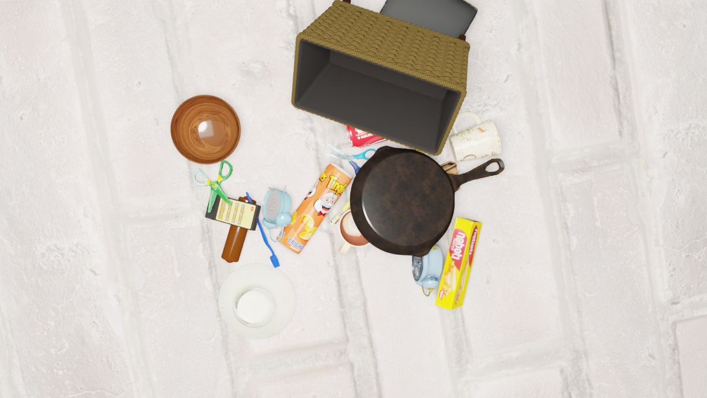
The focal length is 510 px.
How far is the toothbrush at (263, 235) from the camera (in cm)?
112.9
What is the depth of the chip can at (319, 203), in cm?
112.7
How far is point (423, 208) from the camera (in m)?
1.04
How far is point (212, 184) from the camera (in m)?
1.11
